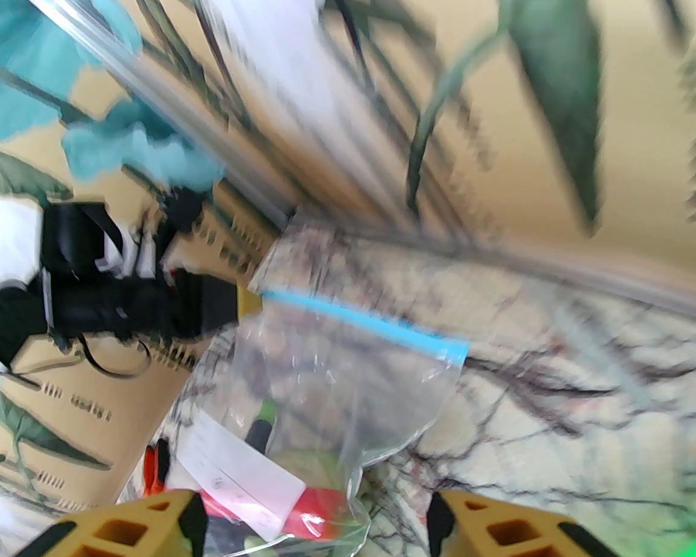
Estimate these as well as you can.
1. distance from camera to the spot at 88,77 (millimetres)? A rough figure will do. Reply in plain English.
About 443 millimeters.
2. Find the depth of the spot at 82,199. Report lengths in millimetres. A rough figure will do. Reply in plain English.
The spot at 82,199 sits about 487 millimeters away.
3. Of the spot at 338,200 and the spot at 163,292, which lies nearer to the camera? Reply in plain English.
That's the spot at 163,292.
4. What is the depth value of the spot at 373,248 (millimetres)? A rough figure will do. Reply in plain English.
509 millimeters, roughly.
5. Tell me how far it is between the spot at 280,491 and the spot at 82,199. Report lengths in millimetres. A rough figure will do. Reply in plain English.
It's about 497 millimeters.
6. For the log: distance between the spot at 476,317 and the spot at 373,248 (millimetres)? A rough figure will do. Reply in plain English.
Looks like 179 millimeters.
